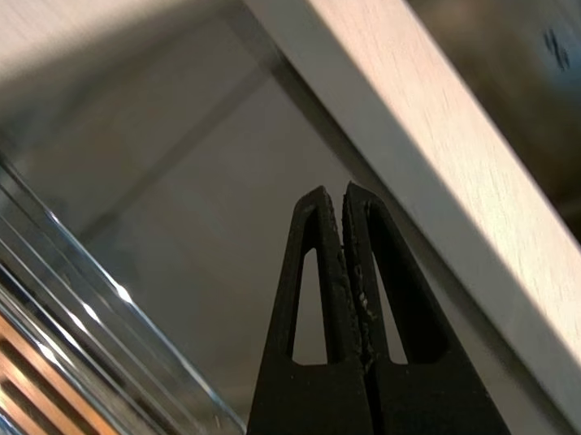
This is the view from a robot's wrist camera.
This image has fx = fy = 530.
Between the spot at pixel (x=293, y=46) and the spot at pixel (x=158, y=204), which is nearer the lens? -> The spot at pixel (x=293, y=46).
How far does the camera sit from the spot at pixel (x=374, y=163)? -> 38.0 cm.
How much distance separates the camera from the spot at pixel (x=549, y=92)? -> 77.6 cm.
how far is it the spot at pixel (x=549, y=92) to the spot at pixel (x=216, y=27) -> 59.5 cm.
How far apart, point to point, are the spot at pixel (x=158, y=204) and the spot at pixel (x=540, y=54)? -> 58.2 cm.
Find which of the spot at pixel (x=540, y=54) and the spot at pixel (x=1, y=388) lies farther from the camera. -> The spot at pixel (x=540, y=54).
